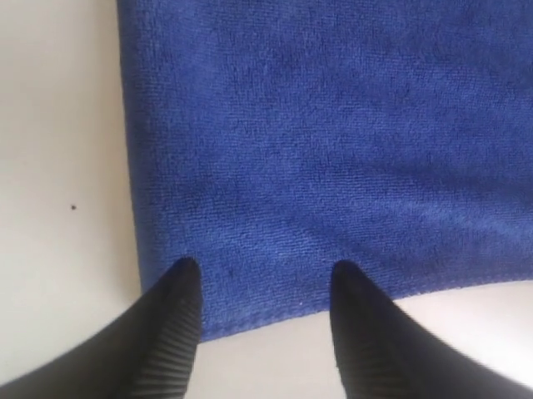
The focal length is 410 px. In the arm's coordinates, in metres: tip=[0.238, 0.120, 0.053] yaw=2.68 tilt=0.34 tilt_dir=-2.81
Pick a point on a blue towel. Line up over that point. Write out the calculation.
Blue towel: pixel (308, 135)
Where the gripper would land: (240, 255)
Error right in the image ~ 0.029 m
Error up in the image ~ 0.046 m
Image right, in the arm's axes = (cos(yaw), sin(yaw)) = (cos(2.68), sin(2.68)) = (-0.895, 0.445)
Image up, in the arm's axes = (-sin(yaw), cos(yaw)) = (-0.445, -0.895)
Move = error right * image right + error up * image up = 0.029 * (-0.895, 0.445) + 0.046 * (-0.445, -0.895) = (-0.046, -0.028) m
New position = tip + move = (0.238, 0.120) + (-0.046, -0.028) = (0.192, 0.092) m
Length of the move = sqrt((-0.046)**2 + (-0.028)**2) = 0.054 m
Lined up before moving (within 0.02 m)? 0.054 >= 0.02, so no
